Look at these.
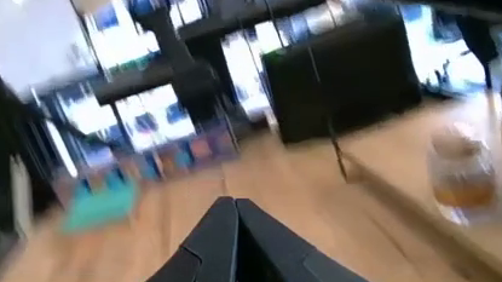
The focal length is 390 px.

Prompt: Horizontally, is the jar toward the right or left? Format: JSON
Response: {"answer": "right"}

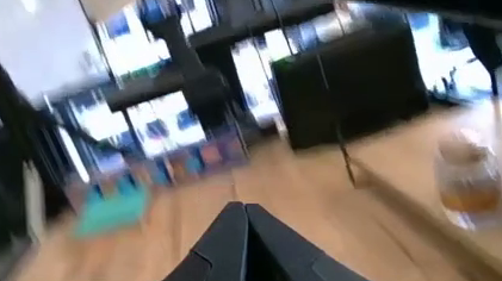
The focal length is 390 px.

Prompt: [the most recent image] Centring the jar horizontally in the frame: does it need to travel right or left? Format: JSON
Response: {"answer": "left"}

